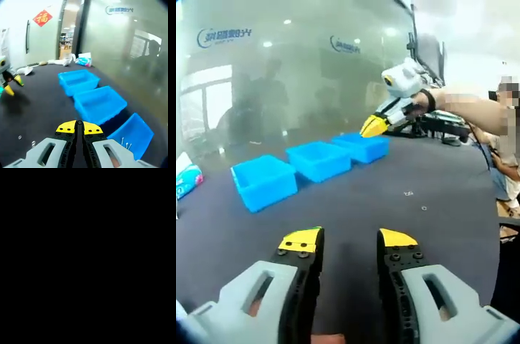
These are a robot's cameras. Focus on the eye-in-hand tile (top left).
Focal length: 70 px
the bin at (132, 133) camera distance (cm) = 17.6
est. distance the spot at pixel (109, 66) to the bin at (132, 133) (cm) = 43.6
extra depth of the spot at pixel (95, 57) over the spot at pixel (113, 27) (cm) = 22.1
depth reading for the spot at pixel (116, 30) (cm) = 36.0
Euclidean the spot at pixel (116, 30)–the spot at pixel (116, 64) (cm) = 24.5
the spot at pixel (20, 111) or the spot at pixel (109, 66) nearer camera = spot at pixel (20, 111)
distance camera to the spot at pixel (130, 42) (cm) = 31.5
